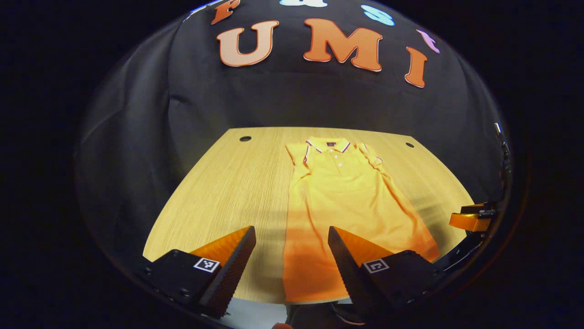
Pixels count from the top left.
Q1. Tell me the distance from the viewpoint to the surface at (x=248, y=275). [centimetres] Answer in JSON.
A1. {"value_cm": 19.3}

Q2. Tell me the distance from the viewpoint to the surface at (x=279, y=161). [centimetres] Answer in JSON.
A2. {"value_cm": 49.8}

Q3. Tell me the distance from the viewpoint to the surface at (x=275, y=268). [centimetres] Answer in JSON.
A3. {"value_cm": 21.1}

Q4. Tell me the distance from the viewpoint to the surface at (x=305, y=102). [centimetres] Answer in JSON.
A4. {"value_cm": 65.3}

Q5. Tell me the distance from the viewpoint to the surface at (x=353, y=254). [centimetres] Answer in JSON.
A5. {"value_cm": 8.6}

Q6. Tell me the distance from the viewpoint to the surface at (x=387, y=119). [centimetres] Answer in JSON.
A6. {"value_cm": 65.2}

